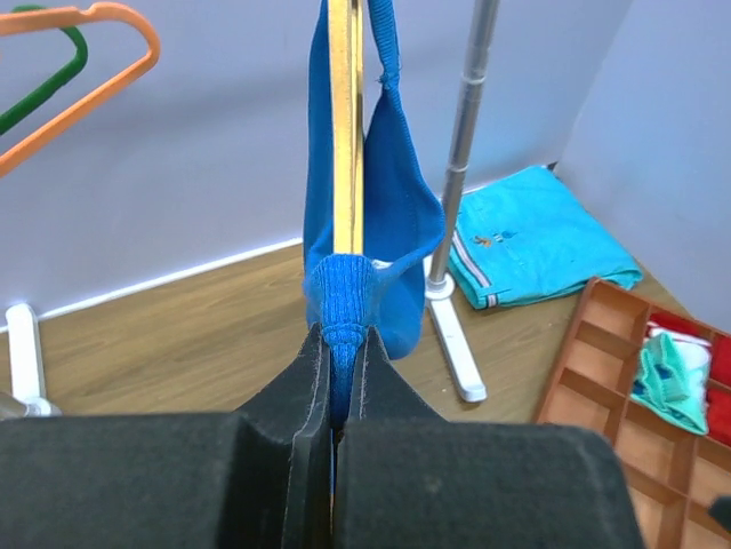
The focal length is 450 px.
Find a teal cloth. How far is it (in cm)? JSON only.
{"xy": [660, 388], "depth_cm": 54.3}
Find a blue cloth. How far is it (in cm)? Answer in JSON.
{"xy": [527, 243], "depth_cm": 73.7}
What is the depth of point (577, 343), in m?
0.65
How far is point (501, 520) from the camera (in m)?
0.03
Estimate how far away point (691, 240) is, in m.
0.71
